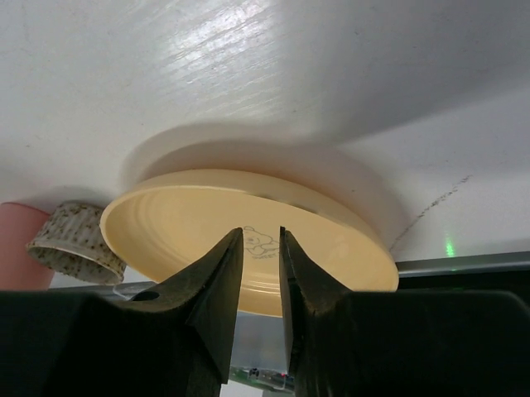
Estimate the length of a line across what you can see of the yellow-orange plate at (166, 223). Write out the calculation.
Real span ≈ 18.0 cm
Edges: (110, 205), (398, 281)
Span in pixels = √((398 - 110)² + (281 - 205)²) = 298 px
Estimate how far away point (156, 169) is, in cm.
19.3
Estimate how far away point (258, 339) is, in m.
0.53
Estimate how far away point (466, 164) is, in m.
0.15
